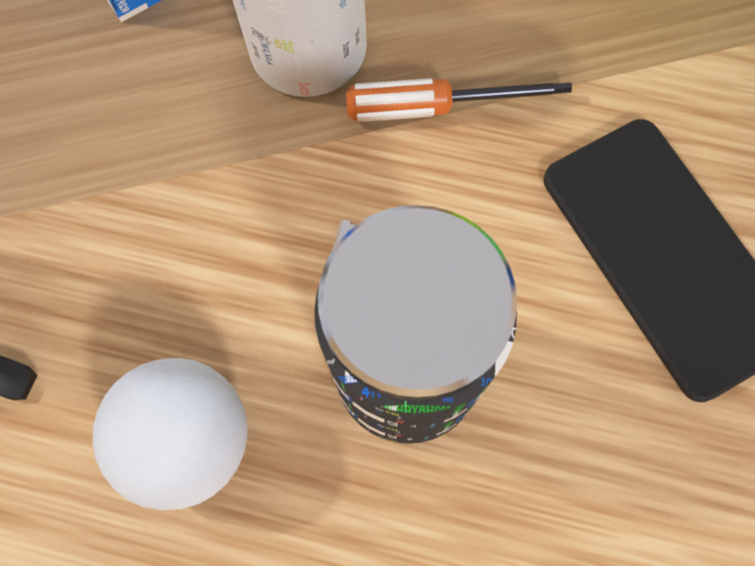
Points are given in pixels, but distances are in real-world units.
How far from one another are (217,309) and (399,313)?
0.173 metres

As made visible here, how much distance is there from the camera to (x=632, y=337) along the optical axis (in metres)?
0.393

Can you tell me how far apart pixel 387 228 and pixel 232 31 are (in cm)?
24.1

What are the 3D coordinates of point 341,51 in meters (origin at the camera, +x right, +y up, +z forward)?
(-0.019, 0.119, 0.400)

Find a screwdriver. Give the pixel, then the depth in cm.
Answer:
(428, 97), 41.2 cm

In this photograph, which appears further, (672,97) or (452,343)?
(672,97)

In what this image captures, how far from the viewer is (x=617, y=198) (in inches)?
15.98

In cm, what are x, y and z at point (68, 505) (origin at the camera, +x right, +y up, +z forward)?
(-14.8, -10.7, 37.4)

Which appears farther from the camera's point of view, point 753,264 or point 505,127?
point 505,127

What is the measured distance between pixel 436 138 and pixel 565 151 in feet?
0.229

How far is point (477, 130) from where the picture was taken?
0.428m

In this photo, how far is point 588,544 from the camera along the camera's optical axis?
1.198 ft

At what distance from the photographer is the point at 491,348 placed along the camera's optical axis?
0.817ft

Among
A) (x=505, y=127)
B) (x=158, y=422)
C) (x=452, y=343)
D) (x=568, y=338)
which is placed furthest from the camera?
(x=505, y=127)

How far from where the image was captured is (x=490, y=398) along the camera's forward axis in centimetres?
38.5

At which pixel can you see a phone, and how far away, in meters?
(663, 254), 0.397 meters

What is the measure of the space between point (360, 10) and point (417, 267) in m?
0.189

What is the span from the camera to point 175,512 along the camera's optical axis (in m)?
0.372

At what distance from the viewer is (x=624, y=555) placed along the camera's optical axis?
1.193 ft
